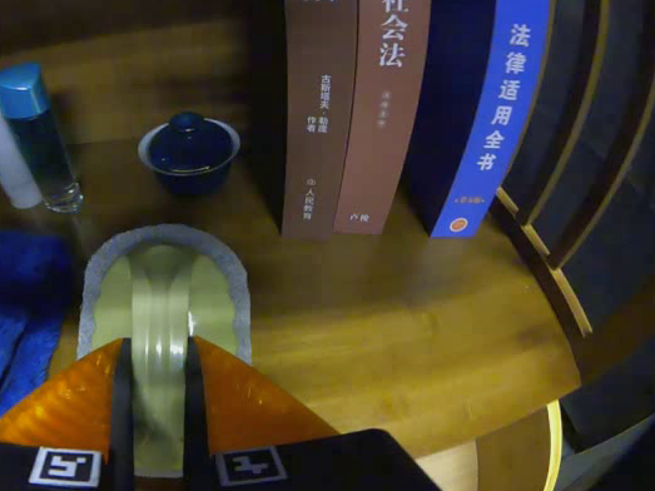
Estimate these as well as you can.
far object the surface at column 277, row 457 vs the blue cap at pixel column 20, row 93	the blue cap at pixel column 20, row 93
more remote of the surface at column 307, row 55 and the wooden countertop at pixel column 416, row 326	the wooden countertop at pixel column 416, row 326
real distance the blue cap at pixel column 20, row 93 to the wooden countertop at pixel column 416, row 326	11.9 inches
